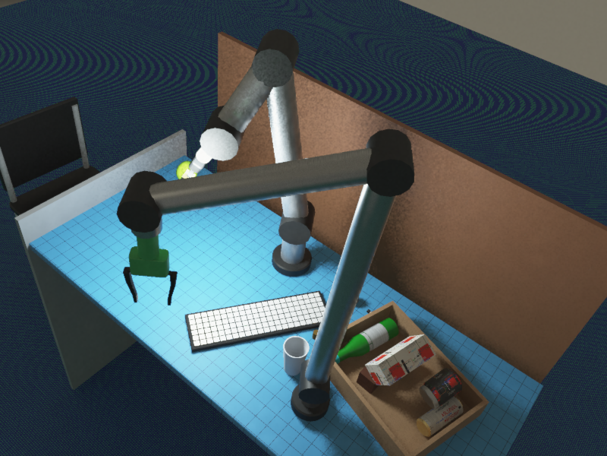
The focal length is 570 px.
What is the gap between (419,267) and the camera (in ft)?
6.77

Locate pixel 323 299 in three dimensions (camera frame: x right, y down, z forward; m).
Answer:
(0.064, 0.228, 1.816)

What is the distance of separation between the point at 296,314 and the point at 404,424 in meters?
0.45

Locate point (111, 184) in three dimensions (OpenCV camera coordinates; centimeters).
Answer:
(-68.3, -15.5, 203.2)

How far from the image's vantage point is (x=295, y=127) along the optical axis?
5.033ft

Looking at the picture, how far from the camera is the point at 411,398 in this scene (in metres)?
1.61

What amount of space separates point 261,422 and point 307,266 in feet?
1.81

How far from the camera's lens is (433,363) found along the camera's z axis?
168.1 cm

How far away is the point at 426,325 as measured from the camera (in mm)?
1805

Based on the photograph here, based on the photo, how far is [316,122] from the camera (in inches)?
79.49

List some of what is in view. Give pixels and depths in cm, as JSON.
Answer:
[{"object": "jar", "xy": [441, 387], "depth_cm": 152.5}, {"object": "bottle", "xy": [369, 340], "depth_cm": 166.8}, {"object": "keyboard", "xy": [254, 321], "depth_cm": 172.7}, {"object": "can", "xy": [439, 416], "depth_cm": 152.3}]

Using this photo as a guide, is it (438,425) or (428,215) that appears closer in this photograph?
(438,425)

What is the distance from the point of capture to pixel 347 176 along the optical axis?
3.183ft

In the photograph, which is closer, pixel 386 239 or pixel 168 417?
pixel 386 239

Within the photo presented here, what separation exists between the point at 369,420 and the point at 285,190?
79.8 cm

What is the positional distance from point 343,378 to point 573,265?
2.461 feet

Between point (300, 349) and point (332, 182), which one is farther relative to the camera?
point (300, 349)

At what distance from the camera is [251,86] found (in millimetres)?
1420
